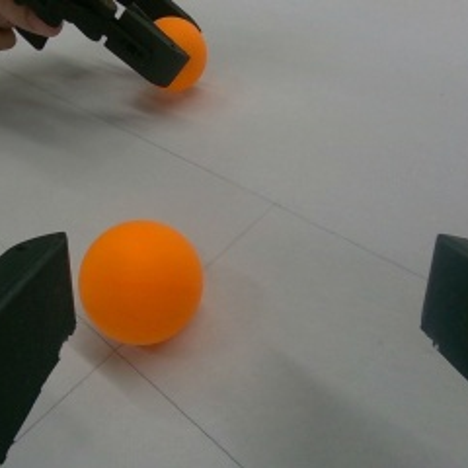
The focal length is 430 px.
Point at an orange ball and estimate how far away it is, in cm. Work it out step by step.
Pixel: (141, 270)
Endpoints: (140, 221), (140, 344)
Apparent span = 344 - 221 = 123 px
Physical span: about 3.8 cm
Distance = focal length * physical span / apparent span = 430 * 3.8 / 123 = 13.3 cm
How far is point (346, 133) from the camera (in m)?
0.220
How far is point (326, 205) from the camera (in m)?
0.185
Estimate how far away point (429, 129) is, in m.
0.217
